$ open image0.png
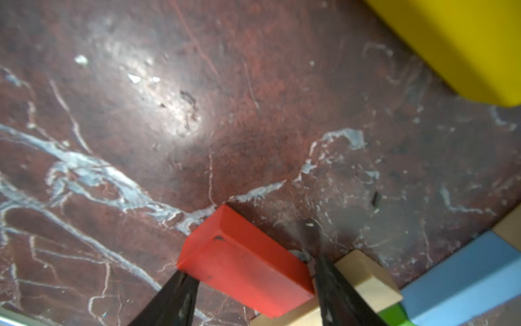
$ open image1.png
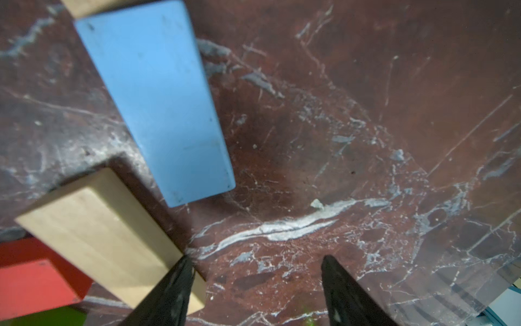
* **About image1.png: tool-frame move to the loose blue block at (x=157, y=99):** Left 3.2cm, up 7.8cm and back 0.3cm.
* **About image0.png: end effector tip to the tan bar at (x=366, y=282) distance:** 5.1cm.
